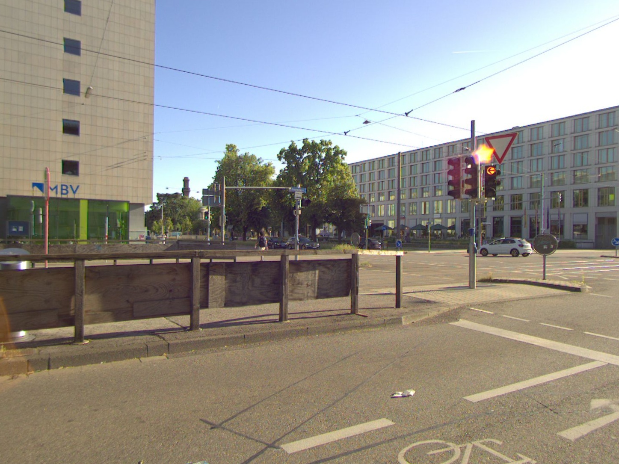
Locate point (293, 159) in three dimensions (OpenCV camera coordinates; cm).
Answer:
(-270, -1119, 6746)

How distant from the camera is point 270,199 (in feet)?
237

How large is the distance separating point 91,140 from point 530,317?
3689cm

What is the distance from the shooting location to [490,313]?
26.4ft

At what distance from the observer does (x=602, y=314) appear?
8.38 meters

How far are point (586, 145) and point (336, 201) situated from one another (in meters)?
48.2

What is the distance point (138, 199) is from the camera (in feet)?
123

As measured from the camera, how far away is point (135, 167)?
123 feet

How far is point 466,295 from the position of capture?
9960 millimetres

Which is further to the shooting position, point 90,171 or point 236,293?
point 90,171

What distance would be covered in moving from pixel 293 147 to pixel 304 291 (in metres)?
59.7

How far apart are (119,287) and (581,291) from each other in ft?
37.1

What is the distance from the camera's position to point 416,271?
16639 millimetres

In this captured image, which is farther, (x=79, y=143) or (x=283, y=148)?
(x=283, y=148)

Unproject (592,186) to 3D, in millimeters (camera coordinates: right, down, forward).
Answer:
(48751, -7607, 76346)

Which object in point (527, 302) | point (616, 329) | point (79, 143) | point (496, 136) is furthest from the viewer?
point (79, 143)

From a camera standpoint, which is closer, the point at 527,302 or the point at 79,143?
the point at 527,302

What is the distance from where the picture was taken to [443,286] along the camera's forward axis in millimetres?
11234

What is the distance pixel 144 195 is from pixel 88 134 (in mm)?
6787

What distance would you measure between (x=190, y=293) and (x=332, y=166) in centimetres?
6048

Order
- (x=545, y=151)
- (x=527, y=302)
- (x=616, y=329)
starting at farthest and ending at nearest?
(x=545, y=151)
(x=527, y=302)
(x=616, y=329)

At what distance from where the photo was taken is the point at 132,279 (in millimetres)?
5243

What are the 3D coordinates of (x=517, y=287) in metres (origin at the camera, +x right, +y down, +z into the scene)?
(5.47, 1.39, 11.51)
